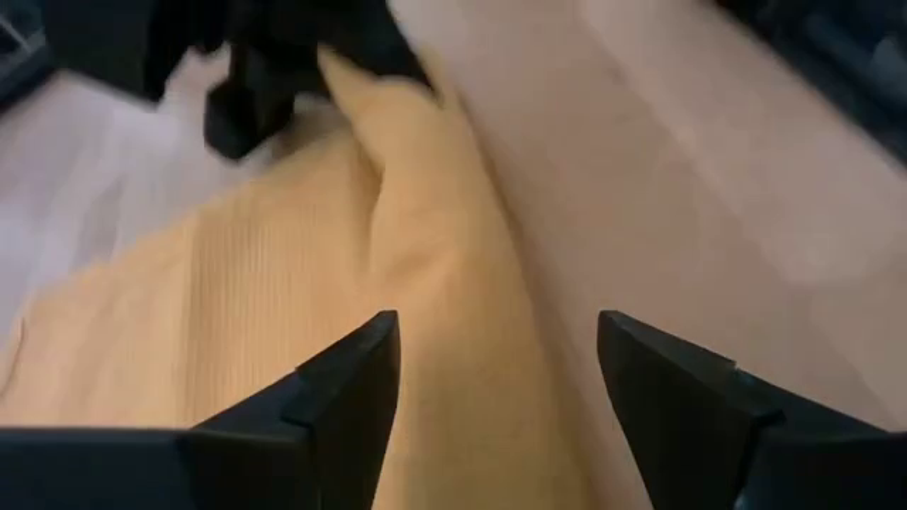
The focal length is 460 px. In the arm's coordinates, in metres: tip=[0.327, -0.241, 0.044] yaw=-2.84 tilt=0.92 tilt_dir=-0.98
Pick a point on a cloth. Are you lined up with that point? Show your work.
Cloth: pixel (260, 306)
Spot straight below the gripper: (547, 394)
Error right in the image ≈ -0.142 m
Error up in the image ≈ 0.057 m
Image right, in the arm's axes = (cos(yaw), sin(yaw)) = (cos(-2.84), sin(-2.84)) = (-0.955, -0.297)
Image up, in the arm's axes = (-sin(yaw), cos(yaw)) = (0.297, -0.955)
Move = error right × image right + error up × image up = -0.142 × (-0.955, -0.297) + 0.057 × (0.297, -0.955) = (0.153, -0.012) m
Goal = tip + move = (0.327, -0.241) + (0.153, -0.012) = (0.480, -0.253) m
Distance to move = √(0.153² + (-0.012)²) = 0.153 m
Lined up (within 0.02 m)? 0.153 ≥ 0.02, so no
